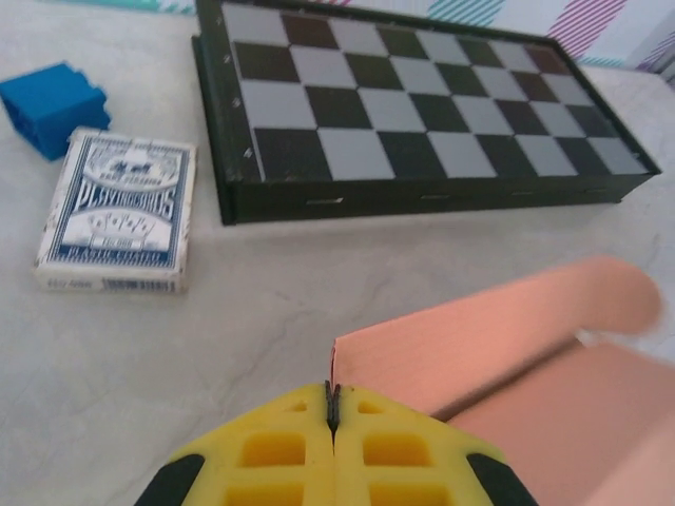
[request] Please determine how far apart the surface at [305, 178] and the surface at [381, 178] are.
[reply] 4.7 cm
[request] Quick one: depth of the surface at [444, 330]?
[reply] 12.6 cm from the camera.
[request] Using depth, how far is the surface at [444, 330] from the surface at [105, 216]?
[reply] Best guess: 17.2 cm.
[request] Quick one: depth of the surface at [105, 216]?
[reply] I'd say 20.5 cm.
[request] What's the depth to the surface at [381, 178]?
[reply] It's roughly 24.5 cm from the lens.
[request] Which lies at the greater depth: the surface at [101, 191] or the surface at [448, 205]?
[reply] The more distant is the surface at [448, 205].
[request] Tell me how far into the scene the surface at [305, 178] sits, measured from the camera.
[reply] Roughly 22.7 cm.
[request] How far does the camera sit from the surface at [242, 406]?
[reply] The depth is 19.6 cm.
